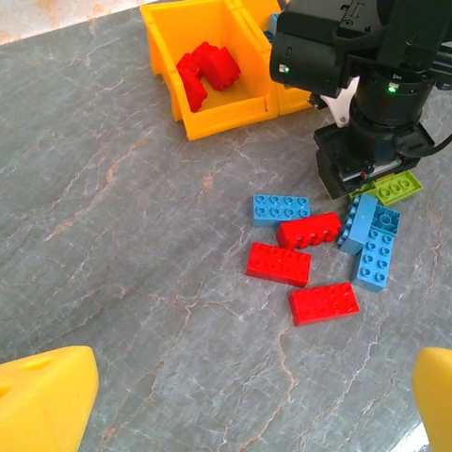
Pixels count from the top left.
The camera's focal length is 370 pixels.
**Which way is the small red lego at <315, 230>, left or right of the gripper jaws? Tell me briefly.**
Confirmed: right.

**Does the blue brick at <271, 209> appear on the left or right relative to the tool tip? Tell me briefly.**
Should be right.

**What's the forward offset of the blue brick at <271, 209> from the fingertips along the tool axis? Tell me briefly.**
308 mm or so.

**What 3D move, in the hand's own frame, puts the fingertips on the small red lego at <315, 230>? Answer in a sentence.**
It's 64 mm right, 102 mm down and 283 mm forward.

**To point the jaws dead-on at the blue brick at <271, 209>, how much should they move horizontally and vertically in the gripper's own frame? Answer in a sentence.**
To center the blue brick at <271, 209> on the tool axis, the gripper moves 18 mm right and 89 mm down.

